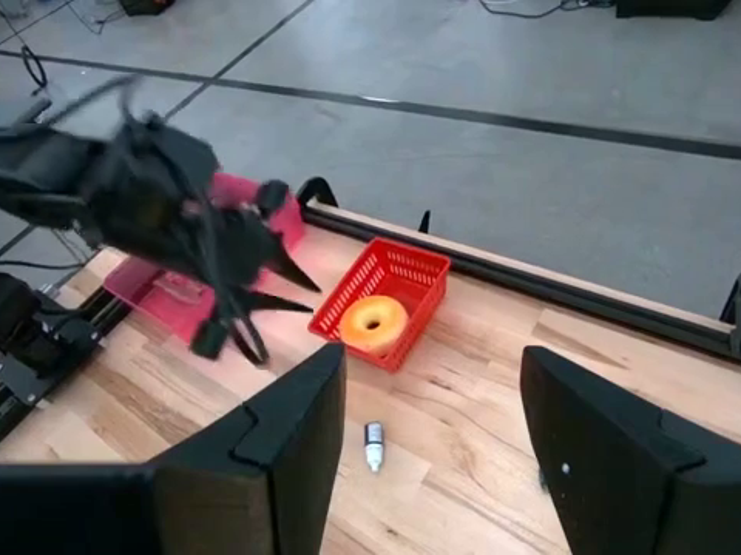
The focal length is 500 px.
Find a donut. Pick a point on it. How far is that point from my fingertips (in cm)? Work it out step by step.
Where the fingertips would meet: at (436, 366), depth ~ 10.9 cm
Donut: at (375, 316), depth ~ 60.1 cm
Ahead = object depth - fingertip depth = 60.1 - 10.9 = 49.2 cm
Right of the fingertips ~ -2.5 cm
Down from the fingertips ~ 2.4 cm
Straight-line distance = sqrt(ahead**2 + right**2 + down**2) = sqrt(49.2**2 + (-2.5)**2 + 2.4**2) = 49.3 cm
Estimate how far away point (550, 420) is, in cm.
9.0
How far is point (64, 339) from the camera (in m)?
0.702
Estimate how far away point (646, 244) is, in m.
1.619
